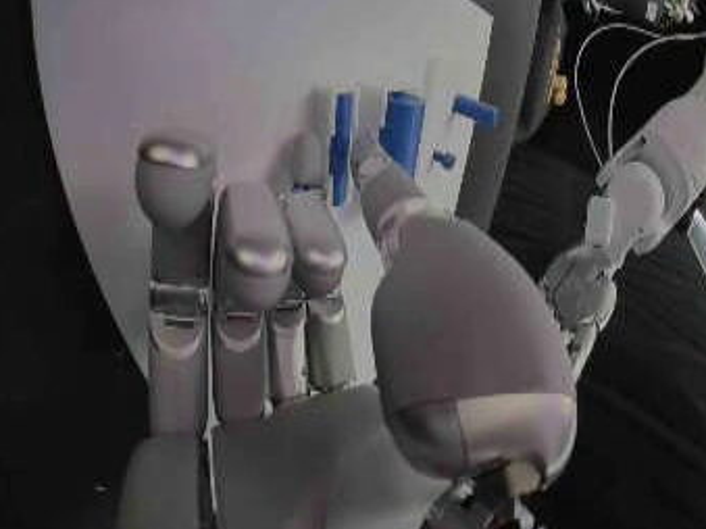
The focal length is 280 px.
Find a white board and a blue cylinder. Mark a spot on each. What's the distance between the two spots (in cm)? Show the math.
White board: at (223, 17), depth ≈ 8.7 cm
Blue cylinder: at (400, 134), depth ≈ 15.4 cm
Difference in the image plane ≈ 7.9 cm
Depth difference = 15.4 − 8.7 = 6.7 cm
Total distance = √(difference in the image plane² + depth difference²) = √(7.9² + 6.7²) = 10.4 cm
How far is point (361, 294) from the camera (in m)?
0.239
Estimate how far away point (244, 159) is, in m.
0.117
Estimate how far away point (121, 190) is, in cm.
8.0
